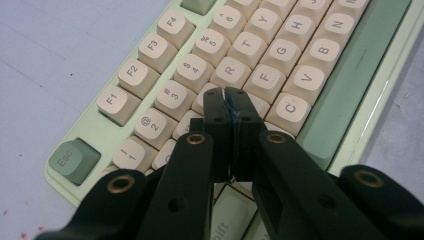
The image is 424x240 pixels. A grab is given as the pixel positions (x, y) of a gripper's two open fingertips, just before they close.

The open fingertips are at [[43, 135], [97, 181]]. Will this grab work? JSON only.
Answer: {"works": false, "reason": "slips"}

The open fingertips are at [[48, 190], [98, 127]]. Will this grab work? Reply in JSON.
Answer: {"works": true}

